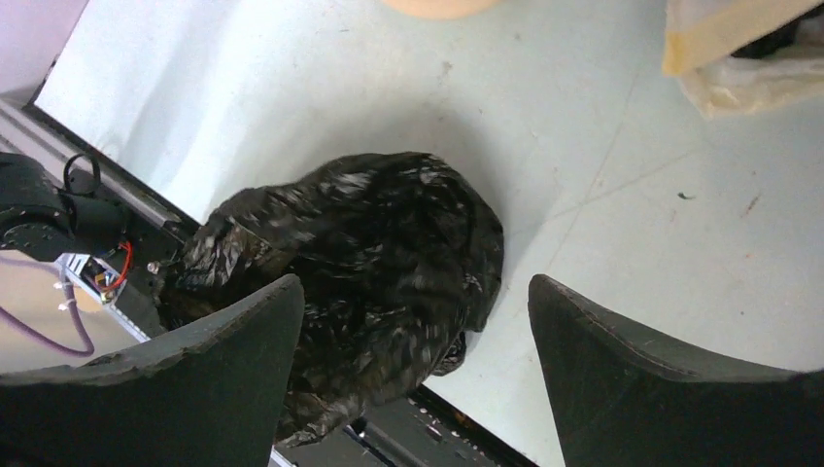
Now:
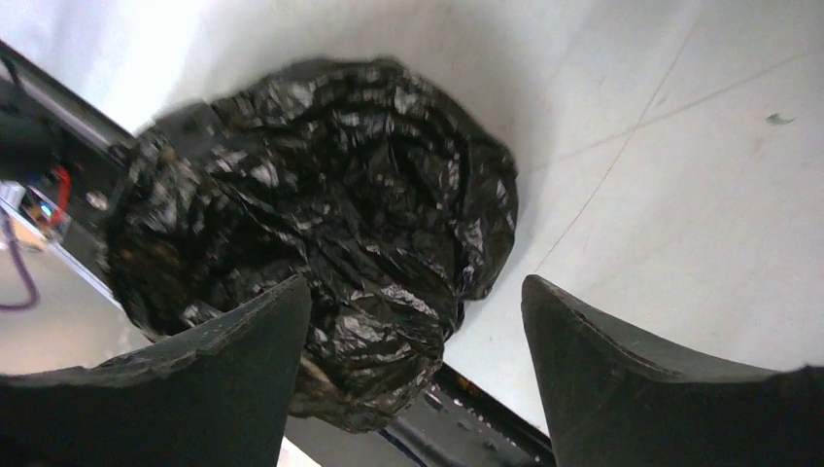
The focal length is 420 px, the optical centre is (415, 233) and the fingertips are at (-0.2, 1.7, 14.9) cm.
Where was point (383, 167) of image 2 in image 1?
[410, 225]
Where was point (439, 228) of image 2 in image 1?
[449, 268]
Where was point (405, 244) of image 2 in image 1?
[420, 282]
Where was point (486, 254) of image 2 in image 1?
[484, 288]
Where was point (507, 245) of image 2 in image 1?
[498, 285]
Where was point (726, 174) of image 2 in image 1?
[653, 237]
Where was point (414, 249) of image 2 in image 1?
[427, 285]
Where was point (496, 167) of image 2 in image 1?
[490, 225]
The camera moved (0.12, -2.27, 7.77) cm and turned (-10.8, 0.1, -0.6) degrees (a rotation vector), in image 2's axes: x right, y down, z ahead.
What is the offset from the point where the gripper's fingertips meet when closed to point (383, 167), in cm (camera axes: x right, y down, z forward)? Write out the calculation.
Same point in image 1: (410, 225)
Lens distortion: too large to triangulate
Depth by eye ≈ 26.3 cm
Right of the camera = (x - centre x) * depth / focal length = (383 - 415) * 26.3 / 420 = -2.0 cm
Down from the camera = (y - centre y) * depth / focal length = (167 - 233) * 26.3 / 420 = -4.1 cm
Offset = (right, down, depth) - fingertips = (-2.0, -4.1, 26.3) - (-0.2, 1.7, 14.9) = (-1.8, -5.8, 11.4) cm
Would closing now pinch that exact spot? no
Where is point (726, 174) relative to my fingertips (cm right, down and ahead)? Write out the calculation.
Same point in image 1: (653, 237)
Lens distortion: small
Without the rotation = (653, 237) rotated by (10.8, -0.1, 0.6) degrees = (656, 160)
Disparity in x = 656 - 726 = -70 px
Pixels from centre = 656 - 415 = 241 px
Depth = (focal length * move right - pixels from centre * move ahead) / disparity = (420 * 0.12 - 241 * 7.77) / (-70) = (50.4 - 1872.57) / (-70) = -1822.17 / (-70) = 26.0 cm
Right of the camera ≈ 19.5 cm
Down from the camera ≈ -3.7 cm
Offset = (right, down, depth) - fingertips = (19.5, -3.7, 26.0) - (-0.2, 1.7, 14.9) = (19.7, -5.4, 11.1) cm
Would closing now pinch that exact spot? no
